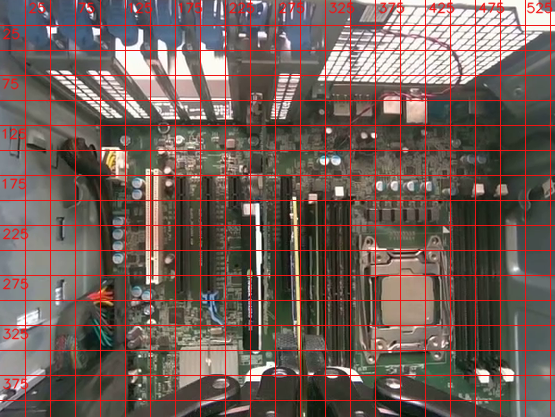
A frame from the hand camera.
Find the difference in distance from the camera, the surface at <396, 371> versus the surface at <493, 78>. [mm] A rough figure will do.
Approximately 38 mm.
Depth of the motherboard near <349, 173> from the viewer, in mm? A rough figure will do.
Approximately 290 mm.
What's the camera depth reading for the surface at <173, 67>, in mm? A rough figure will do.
Approximately 187 mm.
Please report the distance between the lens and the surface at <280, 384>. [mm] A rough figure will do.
Approximately 110 mm.
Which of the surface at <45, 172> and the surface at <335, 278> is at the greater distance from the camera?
The surface at <335, 278>.
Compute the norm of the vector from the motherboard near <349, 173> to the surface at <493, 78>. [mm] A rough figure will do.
Approximately 120 mm.
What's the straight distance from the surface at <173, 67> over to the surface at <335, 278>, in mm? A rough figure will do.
Approximately 191 mm.
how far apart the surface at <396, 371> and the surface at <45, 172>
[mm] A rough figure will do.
Approximately 287 mm.
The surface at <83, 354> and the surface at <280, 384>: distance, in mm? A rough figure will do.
Approximately 153 mm.
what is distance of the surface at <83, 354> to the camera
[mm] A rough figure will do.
Approximately 205 mm.
